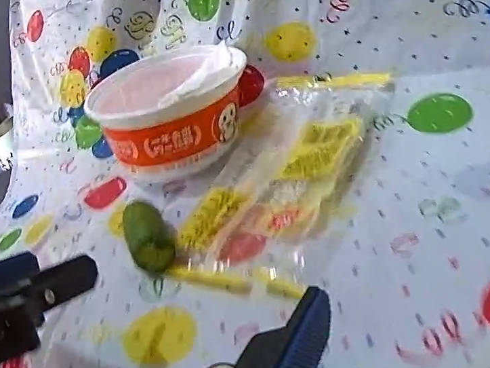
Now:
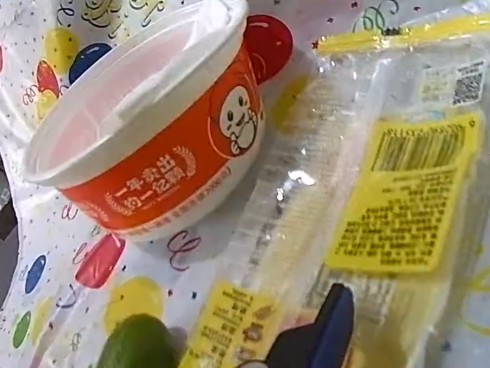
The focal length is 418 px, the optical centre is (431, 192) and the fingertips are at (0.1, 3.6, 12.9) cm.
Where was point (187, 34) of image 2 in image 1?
[199, 64]
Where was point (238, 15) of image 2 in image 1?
[239, 61]
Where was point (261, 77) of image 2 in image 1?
[240, 103]
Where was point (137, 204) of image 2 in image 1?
[160, 151]
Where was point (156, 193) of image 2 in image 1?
[174, 147]
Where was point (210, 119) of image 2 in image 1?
[215, 116]
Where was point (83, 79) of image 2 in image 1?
[125, 69]
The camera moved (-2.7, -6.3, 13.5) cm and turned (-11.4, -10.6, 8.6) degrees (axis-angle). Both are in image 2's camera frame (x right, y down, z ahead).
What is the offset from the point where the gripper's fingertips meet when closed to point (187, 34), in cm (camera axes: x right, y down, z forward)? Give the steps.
Match in image 1: (199, 64)
Lens distortion: too large to triangulate
Depth ≈ 21.2 cm
Right of the camera ≈ -15.0 cm
Down from the camera ≈ -9.7 cm
From the fingertips = (right, down, depth) - fingertips = (-15.0, -9.7, 21.2) - (0.1, 3.6, 12.9) = (-15.1, -13.3, 8.3) cm
Between the fingers? no
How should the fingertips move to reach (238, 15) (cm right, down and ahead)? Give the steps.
Match in image 1: (239, 61)
Lens distortion: too large to triangulate
Depth ≈ 16.3 cm
Right of the camera ≈ -8.8 cm
Down from the camera ≈ -8.0 cm
From the fingertips = (right, down, depth) - fingertips = (-8.8, -8.0, 16.3) - (0.1, 3.6, 12.9) = (-8.9, -11.6, 3.4) cm
Between the fingers? no
